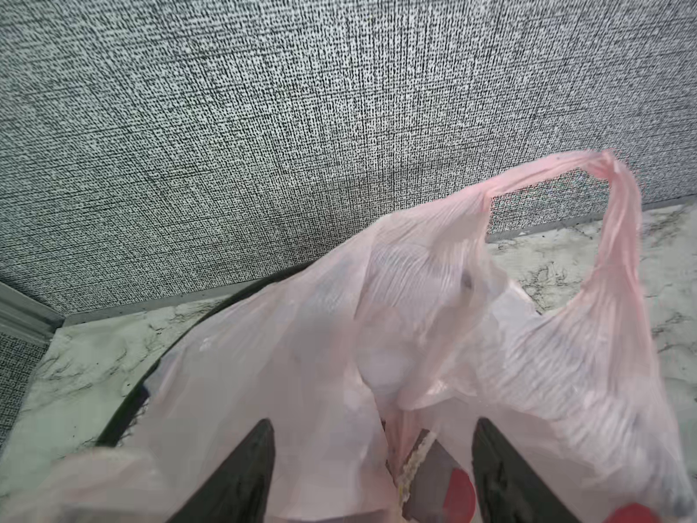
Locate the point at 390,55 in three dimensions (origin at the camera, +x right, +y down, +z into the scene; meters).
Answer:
(0.044, -0.195, 0.297)

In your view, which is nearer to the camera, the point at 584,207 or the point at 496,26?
the point at 496,26

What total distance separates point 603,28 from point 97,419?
71.7cm

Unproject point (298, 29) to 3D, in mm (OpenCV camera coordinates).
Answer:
(-45, -199, 275)

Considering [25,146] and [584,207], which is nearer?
[25,146]

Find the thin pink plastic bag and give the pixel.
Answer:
(528, 352)

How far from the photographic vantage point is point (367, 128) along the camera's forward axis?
353mm

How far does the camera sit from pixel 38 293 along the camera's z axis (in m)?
0.476

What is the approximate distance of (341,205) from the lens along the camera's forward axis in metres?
0.434

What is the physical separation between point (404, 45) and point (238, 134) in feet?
0.651

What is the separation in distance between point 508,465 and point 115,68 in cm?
39.3

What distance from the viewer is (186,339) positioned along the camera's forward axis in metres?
0.130

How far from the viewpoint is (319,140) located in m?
0.357

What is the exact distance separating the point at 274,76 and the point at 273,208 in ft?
0.530

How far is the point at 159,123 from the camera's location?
32.5cm

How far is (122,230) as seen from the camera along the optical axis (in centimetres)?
41.7

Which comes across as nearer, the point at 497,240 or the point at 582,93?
the point at 582,93

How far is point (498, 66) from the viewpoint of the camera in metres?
0.311
